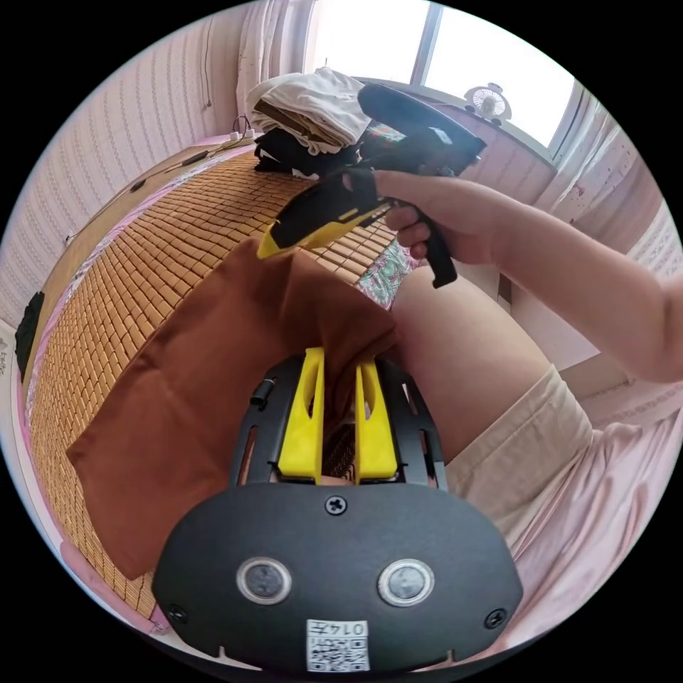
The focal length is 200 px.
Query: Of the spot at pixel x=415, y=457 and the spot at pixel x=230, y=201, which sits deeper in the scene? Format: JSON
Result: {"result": "spot at pixel x=230, y=201"}
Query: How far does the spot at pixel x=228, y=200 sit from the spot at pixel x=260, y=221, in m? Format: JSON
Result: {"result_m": 0.195}
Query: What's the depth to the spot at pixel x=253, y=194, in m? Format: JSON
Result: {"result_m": 0.426}
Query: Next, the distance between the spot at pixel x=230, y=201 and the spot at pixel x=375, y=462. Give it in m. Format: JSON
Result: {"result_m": 0.651}
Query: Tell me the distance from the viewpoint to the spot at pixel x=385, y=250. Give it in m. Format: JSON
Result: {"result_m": 0.373}
